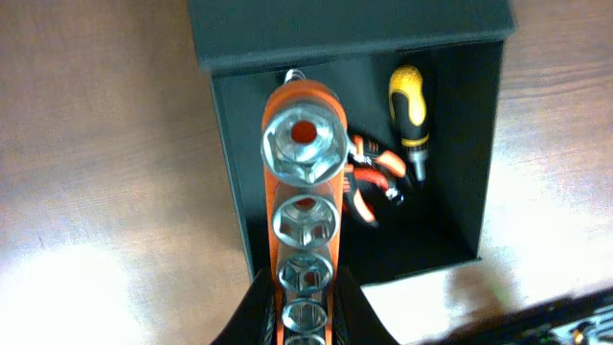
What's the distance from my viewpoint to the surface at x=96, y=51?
That's 0.225 m.
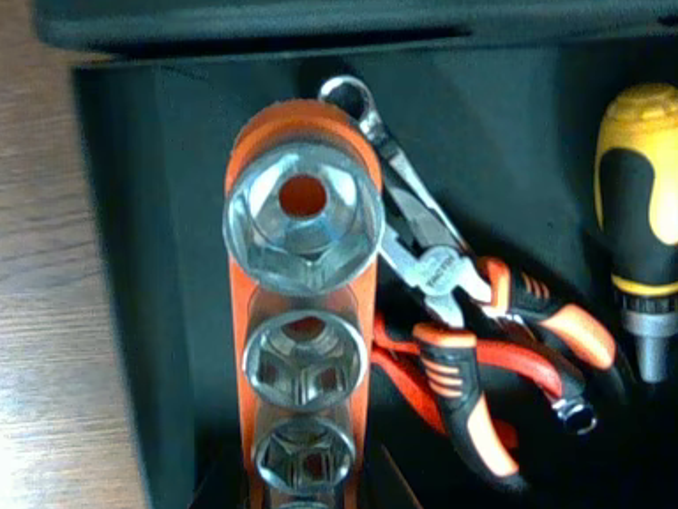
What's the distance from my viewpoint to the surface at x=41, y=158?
That's 0.187 m.
